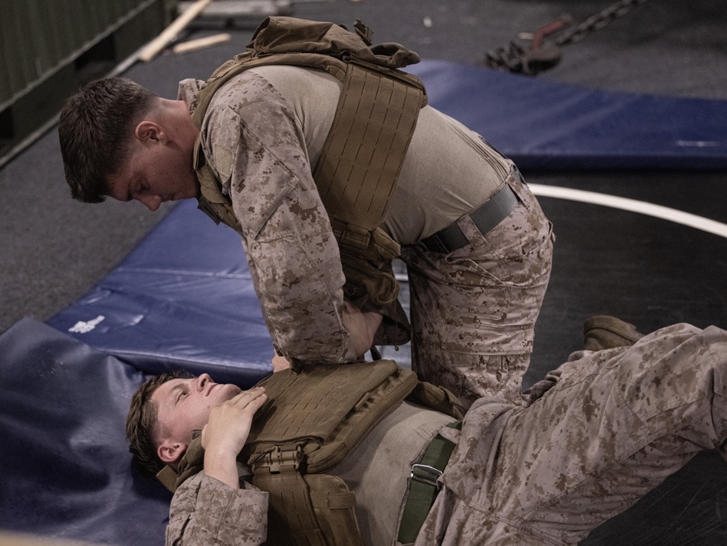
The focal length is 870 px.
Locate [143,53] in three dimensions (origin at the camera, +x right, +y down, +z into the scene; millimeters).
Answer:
(-1573, -1568, 6227)

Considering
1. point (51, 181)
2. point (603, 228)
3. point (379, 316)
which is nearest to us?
point (379, 316)

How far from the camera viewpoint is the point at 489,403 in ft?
6.51

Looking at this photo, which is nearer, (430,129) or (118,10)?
(430,129)

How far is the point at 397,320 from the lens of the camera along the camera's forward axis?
2335 mm

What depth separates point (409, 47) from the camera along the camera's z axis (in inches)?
247

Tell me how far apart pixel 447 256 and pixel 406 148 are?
0.34m

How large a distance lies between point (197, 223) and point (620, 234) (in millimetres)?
1897

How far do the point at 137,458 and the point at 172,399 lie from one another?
0.89ft

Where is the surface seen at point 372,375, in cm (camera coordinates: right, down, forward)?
(2, 23, 199)

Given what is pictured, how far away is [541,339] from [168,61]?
412 cm

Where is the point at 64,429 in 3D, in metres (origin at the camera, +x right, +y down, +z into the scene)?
(-0.89, 0.46, 2.58)

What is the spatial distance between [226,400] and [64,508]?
64cm

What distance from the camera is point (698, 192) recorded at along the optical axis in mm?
4087

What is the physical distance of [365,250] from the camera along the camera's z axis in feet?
6.63

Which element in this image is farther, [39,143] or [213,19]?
[213,19]

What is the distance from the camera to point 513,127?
4.52m

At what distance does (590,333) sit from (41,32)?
12.8 ft

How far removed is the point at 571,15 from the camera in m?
6.88

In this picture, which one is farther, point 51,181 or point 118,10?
point 118,10

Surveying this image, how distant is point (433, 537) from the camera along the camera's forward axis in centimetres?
180

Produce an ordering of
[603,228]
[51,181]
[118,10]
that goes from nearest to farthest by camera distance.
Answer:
[603,228] < [51,181] < [118,10]

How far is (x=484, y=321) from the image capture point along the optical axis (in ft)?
7.30
